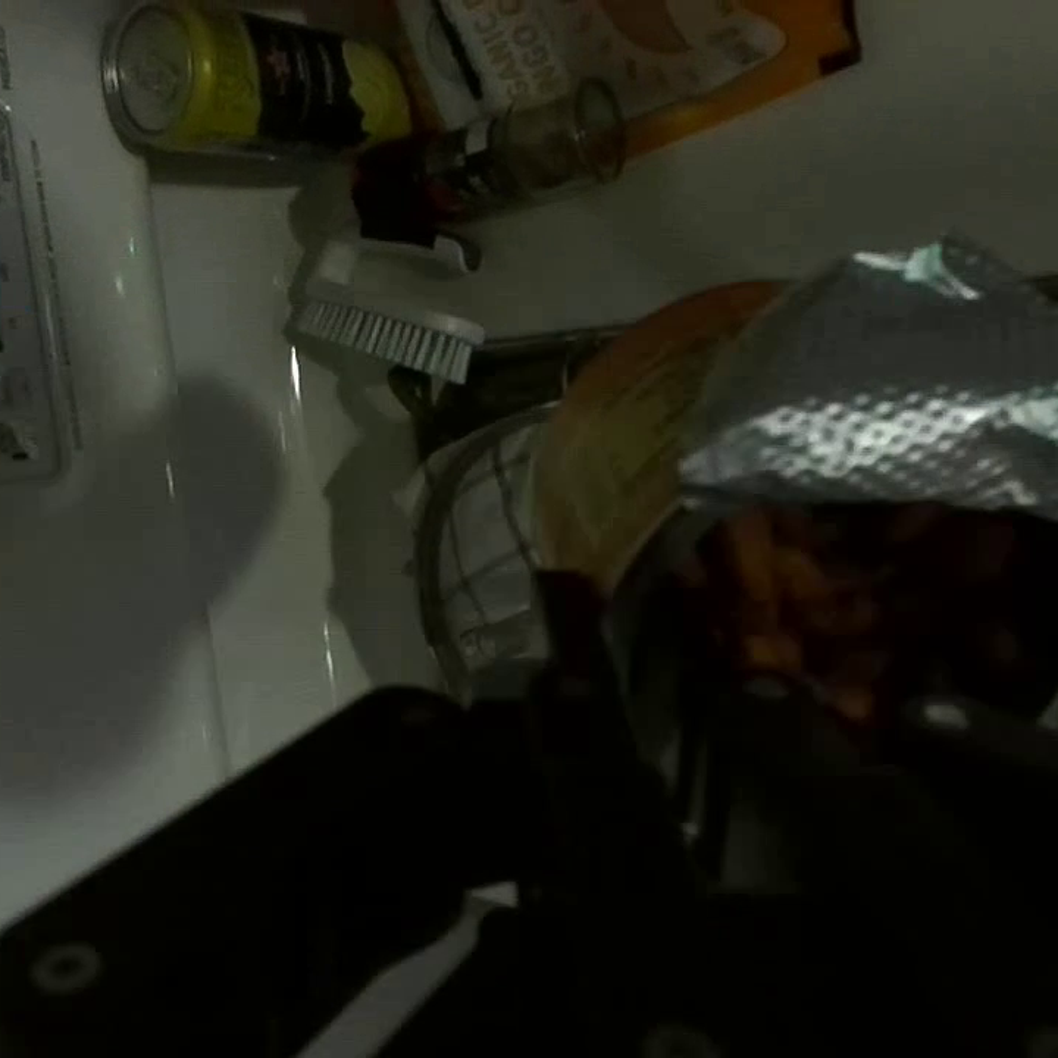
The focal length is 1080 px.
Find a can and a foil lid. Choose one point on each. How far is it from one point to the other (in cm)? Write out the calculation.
Can: pixel (228, 83), depth ≈ 42.8 cm
Foil lid: pixel (913, 384), depth ≈ 14.8 cm
Difference across the image ≈ 21.2 cm
Depth difference = 42.8 − 14.8 = 28.0 cm
Distance = √(difference across the image² + depth difference²) = √(21.2² + 28.0²) = 35.1 cm
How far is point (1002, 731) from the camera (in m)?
0.118
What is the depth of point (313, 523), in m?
0.607
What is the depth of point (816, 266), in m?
0.422
